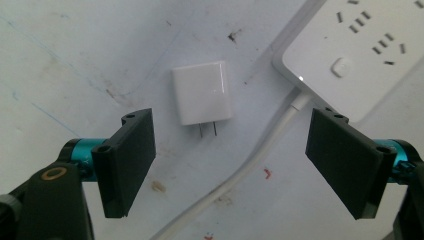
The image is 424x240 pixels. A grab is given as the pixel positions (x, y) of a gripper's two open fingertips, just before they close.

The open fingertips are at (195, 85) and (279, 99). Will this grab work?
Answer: No

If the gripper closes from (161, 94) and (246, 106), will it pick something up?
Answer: Yes

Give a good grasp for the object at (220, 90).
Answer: [[166, 98], [239, 87]]

